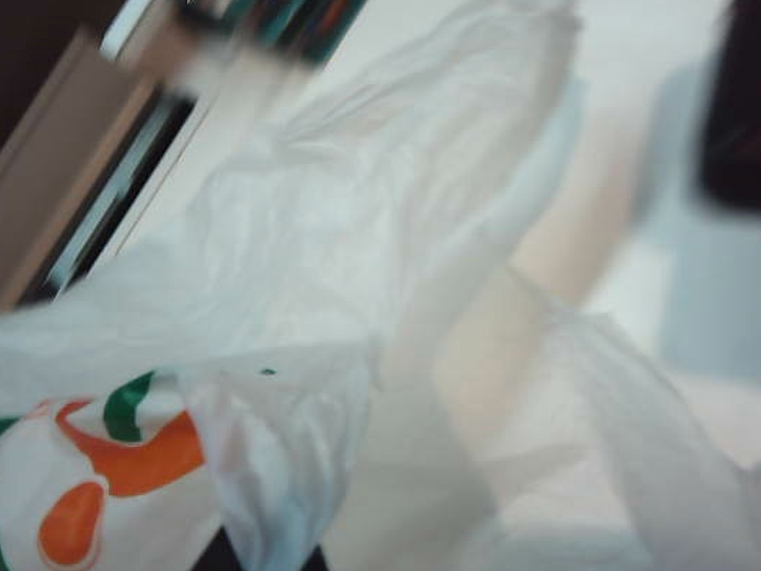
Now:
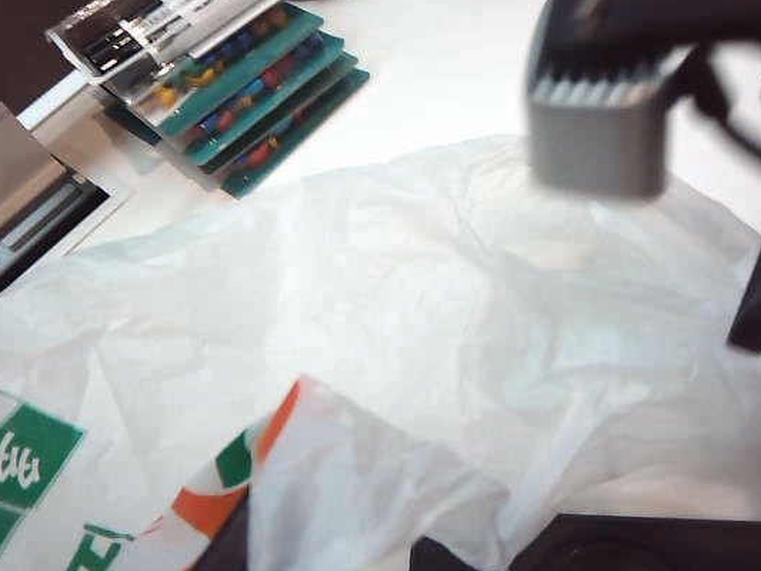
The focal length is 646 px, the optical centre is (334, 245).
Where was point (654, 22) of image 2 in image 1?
moved
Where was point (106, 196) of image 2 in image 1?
[193, 105]
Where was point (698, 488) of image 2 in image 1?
out of view
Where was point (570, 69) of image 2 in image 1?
moved
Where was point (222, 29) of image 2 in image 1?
out of view
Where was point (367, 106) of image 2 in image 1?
out of view
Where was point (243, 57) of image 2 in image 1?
out of view
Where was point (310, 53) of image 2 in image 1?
out of view
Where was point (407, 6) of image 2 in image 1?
out of view
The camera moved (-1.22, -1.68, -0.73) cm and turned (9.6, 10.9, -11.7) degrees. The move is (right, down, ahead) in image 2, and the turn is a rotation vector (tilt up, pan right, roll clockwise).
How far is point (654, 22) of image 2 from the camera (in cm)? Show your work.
Match in image 1: it moved, so can't triangulate
Estimated depth ~ 11.0 cm
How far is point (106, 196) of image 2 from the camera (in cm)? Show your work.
Match in image 1: (193, 105)
Lens distortion: small
Without the rotation = (193, 105) rotated by (-9.6, -10.9, 11.7) degrees = (85, 171)
Shift in y = 171 - 196 = -25 px
Pixels from centre = 171 - 245 = -74 px
Depth = (focal length * move down - pixels from centre * move ahead) / shift = (646 * (-1.68) - (-74) * (-0.73)) / (-25) = (-1085.28 - 54.02) / (-25) = -1139.3 / (-25) = 45.6 cm
